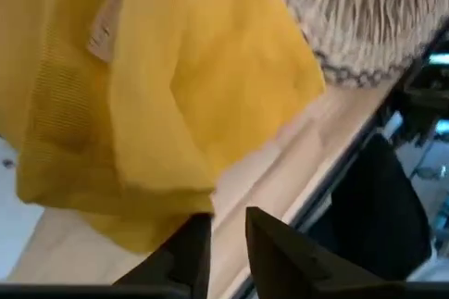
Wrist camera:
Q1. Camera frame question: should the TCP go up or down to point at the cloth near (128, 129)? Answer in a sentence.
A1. Pointing the TCP at the cloth near (128, 129) means moving it in the image up.

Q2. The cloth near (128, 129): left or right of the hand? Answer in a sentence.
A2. With respect to the fingers, the cloth near (128, 129) is located on the left.

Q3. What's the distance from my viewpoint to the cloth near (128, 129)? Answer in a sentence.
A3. The estimated depth of the cloth near (128, 129) from the camera is 0.102 meters.

